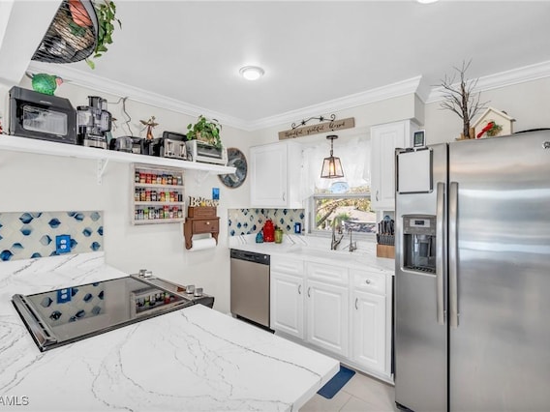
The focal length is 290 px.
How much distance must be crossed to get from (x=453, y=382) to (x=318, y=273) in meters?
1.19

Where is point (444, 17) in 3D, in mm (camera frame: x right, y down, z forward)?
(922, -1023, 1612)

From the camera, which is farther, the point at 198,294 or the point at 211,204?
the point at 211,204

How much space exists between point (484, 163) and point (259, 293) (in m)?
2.27

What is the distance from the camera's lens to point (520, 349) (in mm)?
1561

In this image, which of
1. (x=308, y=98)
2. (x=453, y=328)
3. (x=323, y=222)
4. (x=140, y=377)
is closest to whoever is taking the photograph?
(x=140, y=377)

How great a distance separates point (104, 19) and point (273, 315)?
2730mm

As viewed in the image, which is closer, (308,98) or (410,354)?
(410,354)

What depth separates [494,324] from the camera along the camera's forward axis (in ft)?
5.32

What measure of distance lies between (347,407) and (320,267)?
1.03 m

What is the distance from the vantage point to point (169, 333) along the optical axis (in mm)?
1081

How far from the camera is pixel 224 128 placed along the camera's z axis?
3379 millimetres

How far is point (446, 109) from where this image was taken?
253 centimetres

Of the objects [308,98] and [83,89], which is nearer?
[83,89]

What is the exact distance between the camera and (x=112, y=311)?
128 centimetres

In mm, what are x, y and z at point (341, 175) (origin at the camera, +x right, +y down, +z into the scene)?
(710, -328, 3172)

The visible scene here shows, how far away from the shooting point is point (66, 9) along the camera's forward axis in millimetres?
807

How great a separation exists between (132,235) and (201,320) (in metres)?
1.66

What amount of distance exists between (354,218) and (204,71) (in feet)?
6.65

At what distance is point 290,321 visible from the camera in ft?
9.27

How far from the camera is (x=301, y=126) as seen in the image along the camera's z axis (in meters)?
3.16

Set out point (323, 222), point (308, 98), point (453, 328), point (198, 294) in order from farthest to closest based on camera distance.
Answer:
point (323, 222), point (308, 98), point (453, 328), point (198, 294)

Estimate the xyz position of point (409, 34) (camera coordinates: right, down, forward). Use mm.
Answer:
(796, -1022, 1762)
